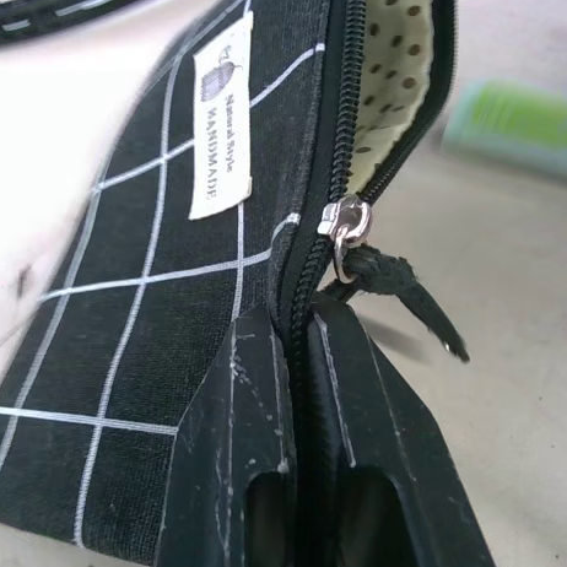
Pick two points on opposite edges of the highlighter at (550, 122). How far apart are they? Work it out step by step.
True size ~ 2.9 cm
Opposite edges: (537, 172), (558, 95)
Apparent size = sqrt((558 - 537)**2 + (172 - 95)**2) = 80 px
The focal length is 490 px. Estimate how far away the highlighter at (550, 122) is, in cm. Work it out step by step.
Depth = focal length * true size / apparent size = 490 * 2.9 / 80 = 17.8 cm
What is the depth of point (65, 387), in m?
0.137
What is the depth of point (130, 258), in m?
0.153
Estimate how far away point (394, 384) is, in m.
0.067
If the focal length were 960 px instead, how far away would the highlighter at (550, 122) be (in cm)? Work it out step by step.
Depth = focal length * true size / apparent size = 960 * 2.9 / 80 = 34.8 cm
